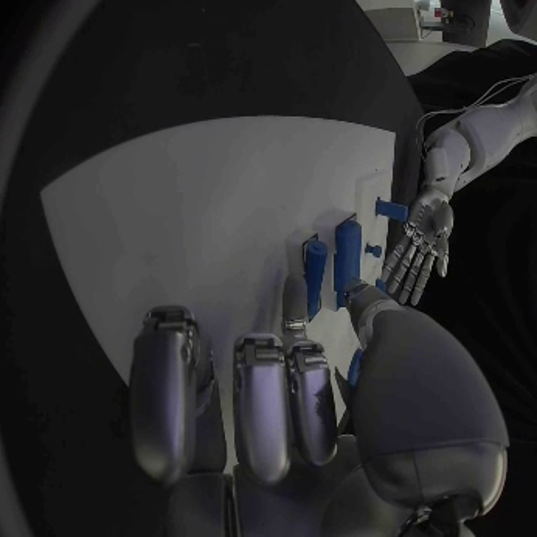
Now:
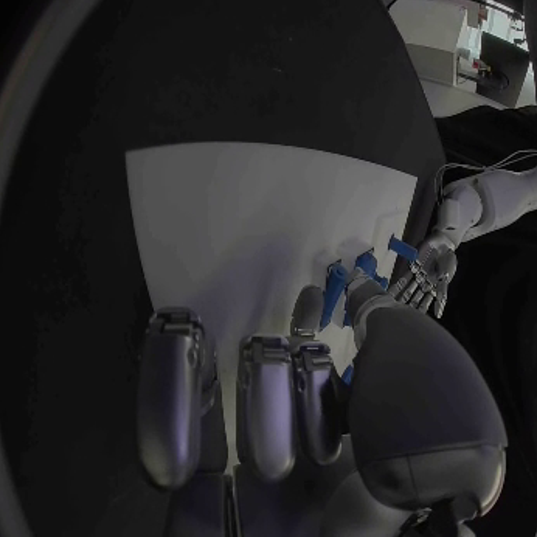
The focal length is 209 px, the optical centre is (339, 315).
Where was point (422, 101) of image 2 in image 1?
[385, 52]
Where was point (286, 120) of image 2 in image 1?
[218, 98]
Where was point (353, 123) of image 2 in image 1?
[305, 84]
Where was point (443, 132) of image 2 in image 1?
[417, 88]
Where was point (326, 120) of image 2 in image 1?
[270, 87]
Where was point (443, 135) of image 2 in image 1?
[418, 92]
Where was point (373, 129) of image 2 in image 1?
[332, 88]
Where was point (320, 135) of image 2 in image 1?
[266, 105]
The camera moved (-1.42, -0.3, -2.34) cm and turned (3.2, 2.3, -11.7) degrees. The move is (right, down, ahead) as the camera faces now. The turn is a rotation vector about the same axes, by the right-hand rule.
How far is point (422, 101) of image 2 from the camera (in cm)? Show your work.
Match in image 1: (385, 52)
Lens distortion: too large to triangulate
Depth by eye ≈ 24.8 cm
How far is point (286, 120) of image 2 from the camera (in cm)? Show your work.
Match in image 1: (218, 98)
Lens distortion: too large to triangulate
Depth by eye ≈ 9.9 cm
